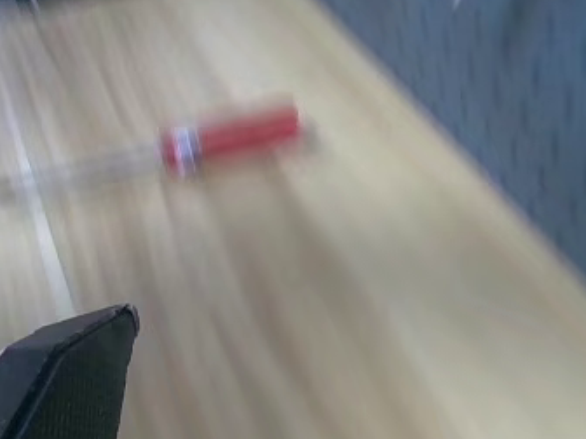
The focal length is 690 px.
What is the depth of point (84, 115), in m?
0.454
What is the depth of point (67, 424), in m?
0.078
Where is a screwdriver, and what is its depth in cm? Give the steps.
Position in the image: (190, 145)
Edges: (54, 188), (299, 118)
Span in pixels = sqrt((299 - 54)^2 + (188 - 118)^2) = 255 px
True span: about 15.2 cm
Distance = focal length * true span / span in pixels = 690 * 15.2 / 255 = 41.1 cm
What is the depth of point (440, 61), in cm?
40.0
